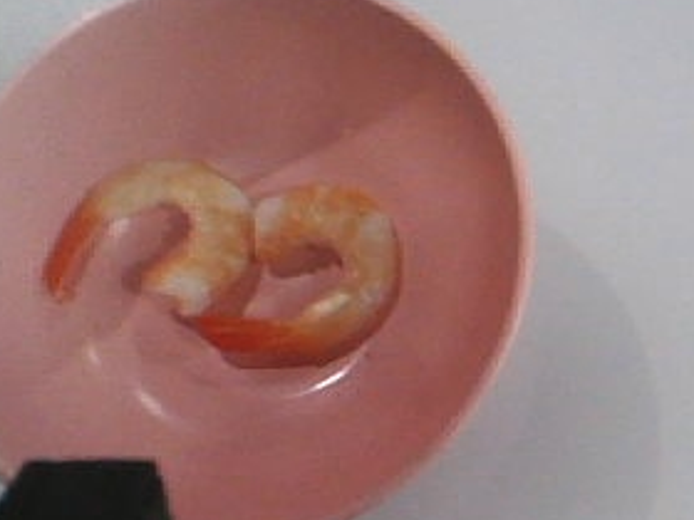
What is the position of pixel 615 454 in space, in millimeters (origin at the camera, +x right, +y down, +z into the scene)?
(67, 48, 300)

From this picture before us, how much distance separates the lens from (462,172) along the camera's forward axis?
0.926 ft

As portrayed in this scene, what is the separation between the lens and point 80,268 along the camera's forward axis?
0.312 m

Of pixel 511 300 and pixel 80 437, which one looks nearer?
pixel 511 300

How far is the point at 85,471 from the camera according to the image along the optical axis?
0.104m

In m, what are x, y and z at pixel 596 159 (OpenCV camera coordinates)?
(0.066, -0.027, 0.320)

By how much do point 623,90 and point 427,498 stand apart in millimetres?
120

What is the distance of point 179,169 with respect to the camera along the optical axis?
31.5 centimetres

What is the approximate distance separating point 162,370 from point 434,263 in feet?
0.242

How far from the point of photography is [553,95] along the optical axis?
0.327 metres

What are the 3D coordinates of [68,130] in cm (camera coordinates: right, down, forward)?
(-6.6, -3.1, 29.9)

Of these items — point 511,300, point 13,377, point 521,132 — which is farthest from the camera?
point 521,132

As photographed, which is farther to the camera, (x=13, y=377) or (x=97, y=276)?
(x=97, y=276)

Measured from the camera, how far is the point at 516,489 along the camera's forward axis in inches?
11.88

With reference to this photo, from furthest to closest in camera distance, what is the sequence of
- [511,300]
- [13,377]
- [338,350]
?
[338,350], [13,377], [511,300]

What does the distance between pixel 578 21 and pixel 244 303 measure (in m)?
0.120

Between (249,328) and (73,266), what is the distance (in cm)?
4.6

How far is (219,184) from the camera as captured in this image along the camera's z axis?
31.4 cm

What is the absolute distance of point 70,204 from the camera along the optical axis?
31.1cm

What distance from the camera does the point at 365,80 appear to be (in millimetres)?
296

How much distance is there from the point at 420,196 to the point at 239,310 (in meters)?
0.055

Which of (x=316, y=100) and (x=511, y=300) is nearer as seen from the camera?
(x=511, y=300)

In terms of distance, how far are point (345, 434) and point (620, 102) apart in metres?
0.116
